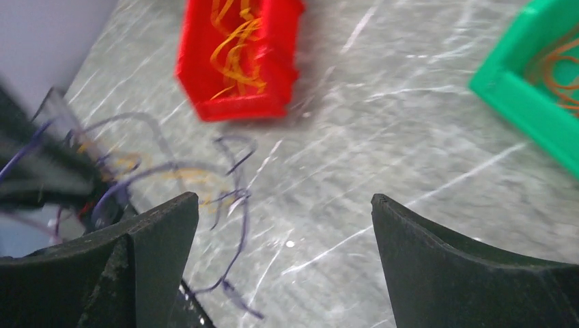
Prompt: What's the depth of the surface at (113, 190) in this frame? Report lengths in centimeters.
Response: Approximately 46.6 cm.

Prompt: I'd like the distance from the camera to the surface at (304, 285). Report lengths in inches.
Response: Approximately 11.7 in.

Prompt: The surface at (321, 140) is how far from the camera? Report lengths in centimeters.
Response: Approximately 32.1 cm.

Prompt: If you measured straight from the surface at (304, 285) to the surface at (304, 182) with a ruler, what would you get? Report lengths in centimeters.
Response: Approximately 10.5 cm.

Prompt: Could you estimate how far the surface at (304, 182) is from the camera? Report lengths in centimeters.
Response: Approximately 32.0 cm.

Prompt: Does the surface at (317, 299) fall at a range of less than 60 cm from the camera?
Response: Yep.

